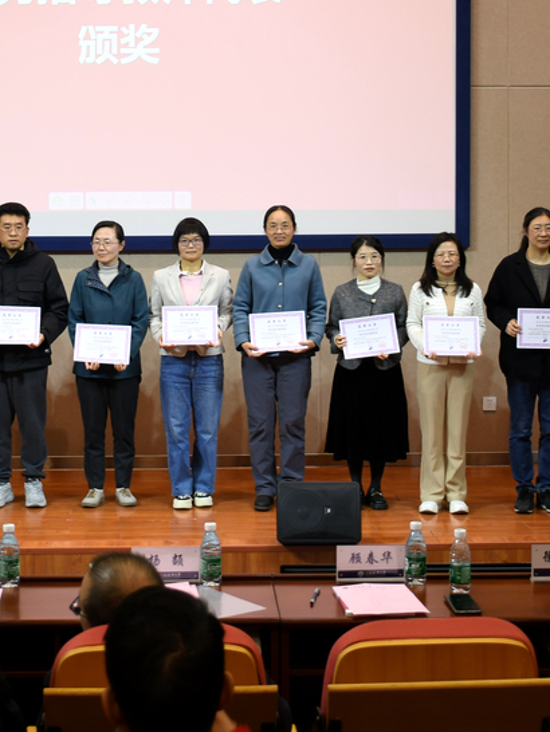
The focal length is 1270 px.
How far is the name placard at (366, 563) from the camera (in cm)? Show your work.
Endpoints: (336, 564), (405, 562)
Physical size ≈ 19.9 cm
Size in pixels = sqrt((405 - 336)^2 + (564 - 562)^2) = 69 px
Distance = focal length * physical size / size in pixels = 1270 * 19.9 / 69 = 366.3 cm
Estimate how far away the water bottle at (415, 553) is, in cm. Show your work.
Endpoints: (415, 521), (415, 585)
Physical size ≈ 19.0 cm
Size in pixels = 585 - 521 = 64 px
Distance = focal length * physical size / size in pixels = 1270 * 19.0 / 64 = 377.0 cm
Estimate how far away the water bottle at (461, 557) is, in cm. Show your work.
Endpoints: (460, 527), (459, 593)
Physical size ≈ 18.9 cm
Size in pixels = sqrt((460 - 459)^2 + (593 - 527)^2) = 66 px
Distance = focal length * physical size / size in pixels = 1270 * 18.9 / 66 = 363.7 cm
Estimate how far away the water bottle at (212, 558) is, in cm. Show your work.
Endpoints: (211, 521), (211, 586)
Physical size ≈ 19.1 cm
Size in pixels = 586 - 521 = 65 px
Distance = focal length * physical size / size in pixels = 1270 * 19.1 / 65 = 373.2 cm
